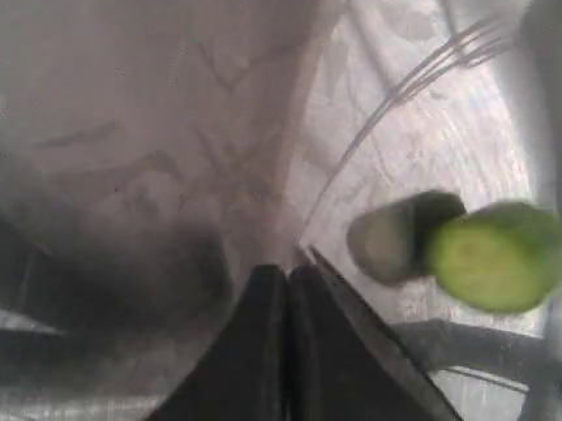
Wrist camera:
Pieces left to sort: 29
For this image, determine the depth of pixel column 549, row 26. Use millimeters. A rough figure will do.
Roughly 185 millimeters
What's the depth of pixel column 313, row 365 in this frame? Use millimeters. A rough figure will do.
Roughly 85 millimeters
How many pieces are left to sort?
29 pieces
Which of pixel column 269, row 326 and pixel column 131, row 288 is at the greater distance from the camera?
Pixel column 131, row 288
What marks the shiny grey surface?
It has darker streaks and smudges.
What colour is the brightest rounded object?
It is yellow-green.
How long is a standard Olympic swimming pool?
50 metres
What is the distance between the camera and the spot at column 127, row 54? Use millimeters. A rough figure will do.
Roughly 127 millimeters
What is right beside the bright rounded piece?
A duller, darker rounded shape is next to it, on its left.
